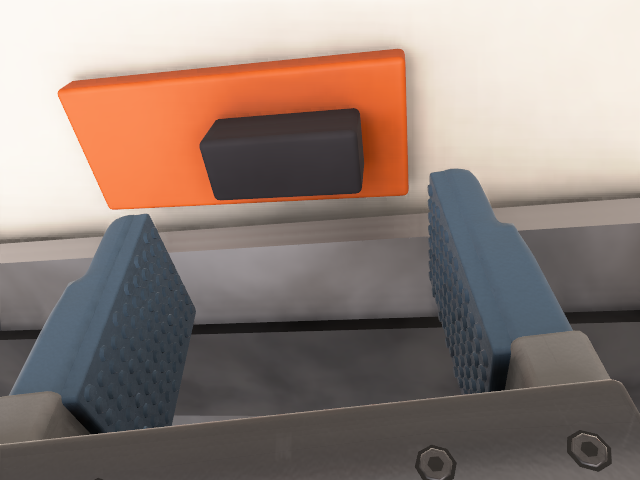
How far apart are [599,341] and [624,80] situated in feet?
0.32

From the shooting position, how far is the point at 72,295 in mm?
102

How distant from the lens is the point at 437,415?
2.48 inches

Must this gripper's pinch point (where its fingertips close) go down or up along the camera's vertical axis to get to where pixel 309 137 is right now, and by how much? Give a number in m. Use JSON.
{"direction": "up", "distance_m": 0.033}

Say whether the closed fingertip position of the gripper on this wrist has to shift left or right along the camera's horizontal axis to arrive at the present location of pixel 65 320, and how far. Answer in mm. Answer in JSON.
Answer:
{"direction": "left", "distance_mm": 44}

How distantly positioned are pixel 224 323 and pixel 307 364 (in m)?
0.04

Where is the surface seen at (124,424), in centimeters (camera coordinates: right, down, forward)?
(-3.8, 3.6, 9.6)

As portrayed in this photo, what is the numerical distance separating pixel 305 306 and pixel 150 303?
9.8cm

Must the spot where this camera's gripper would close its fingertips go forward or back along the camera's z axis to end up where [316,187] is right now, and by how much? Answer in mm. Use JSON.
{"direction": "forward", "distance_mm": 25}

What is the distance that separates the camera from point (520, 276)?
0.09 meters

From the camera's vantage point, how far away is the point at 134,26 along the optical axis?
0.16 meters

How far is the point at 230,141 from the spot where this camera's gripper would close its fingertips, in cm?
4.4

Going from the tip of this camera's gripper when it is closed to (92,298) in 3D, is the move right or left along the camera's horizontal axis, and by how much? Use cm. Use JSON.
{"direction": "left", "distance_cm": 4.1}

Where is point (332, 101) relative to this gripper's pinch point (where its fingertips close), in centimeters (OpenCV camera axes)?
(1.0, -4.8, 2.8)

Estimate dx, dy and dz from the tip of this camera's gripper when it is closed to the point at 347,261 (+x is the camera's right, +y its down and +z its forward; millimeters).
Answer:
(16, 6, 57)

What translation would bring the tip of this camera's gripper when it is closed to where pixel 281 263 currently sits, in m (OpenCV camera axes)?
(-0.010, 0.007, 0.061)

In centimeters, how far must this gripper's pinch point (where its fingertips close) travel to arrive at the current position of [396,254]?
6.2

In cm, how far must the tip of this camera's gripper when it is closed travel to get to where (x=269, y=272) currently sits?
6.7

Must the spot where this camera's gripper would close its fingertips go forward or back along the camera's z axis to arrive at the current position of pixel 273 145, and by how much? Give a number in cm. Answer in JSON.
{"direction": "forward", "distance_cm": 1.8}

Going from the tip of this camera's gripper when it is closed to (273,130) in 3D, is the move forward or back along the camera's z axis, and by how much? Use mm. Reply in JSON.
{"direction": "forward", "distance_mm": 21}
